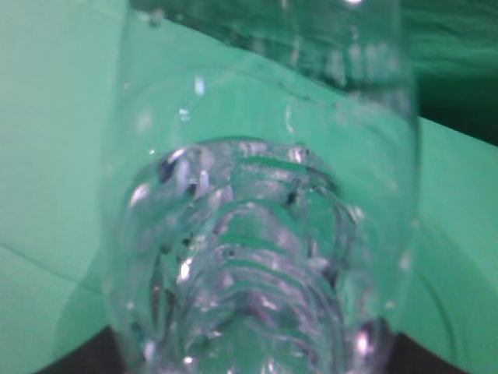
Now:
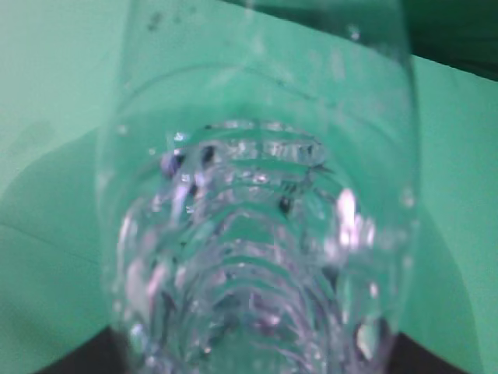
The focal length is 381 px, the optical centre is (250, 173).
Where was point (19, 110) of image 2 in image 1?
[103, 172]
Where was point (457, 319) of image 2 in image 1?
out of view
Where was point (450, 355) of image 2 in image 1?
out of view
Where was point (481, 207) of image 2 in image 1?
out of view
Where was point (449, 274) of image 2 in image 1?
out of view
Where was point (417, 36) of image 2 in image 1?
[466, 117]
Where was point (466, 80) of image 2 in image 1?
out of view
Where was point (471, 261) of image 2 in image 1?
out of view
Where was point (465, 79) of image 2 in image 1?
out of view
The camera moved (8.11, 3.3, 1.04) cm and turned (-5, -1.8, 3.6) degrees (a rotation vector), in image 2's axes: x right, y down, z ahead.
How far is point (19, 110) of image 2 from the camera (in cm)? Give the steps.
Match in image 1: (103, 172)
Lens distortion: small
Without the rotation = (103, 172) rotated by (5, 1.8, -3.6) degrees = (115, 148)
Shift in x = 115 - 19 = 96 px
Pixels from centre = 115 - 250 = -135 px
Depth = (focal length · move right - pixels from centre · move ahead) / shift = (381 · 8.11 - (-135) · 1.04) / 96 = (3089.91 - (-140.4)) / 96 = 3230.31 / 96 = 33.6 cm
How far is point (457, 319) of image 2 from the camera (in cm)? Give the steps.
Match in image 1: out of view, so can't triangulate
Depth by eye ≈ 27.4 cm
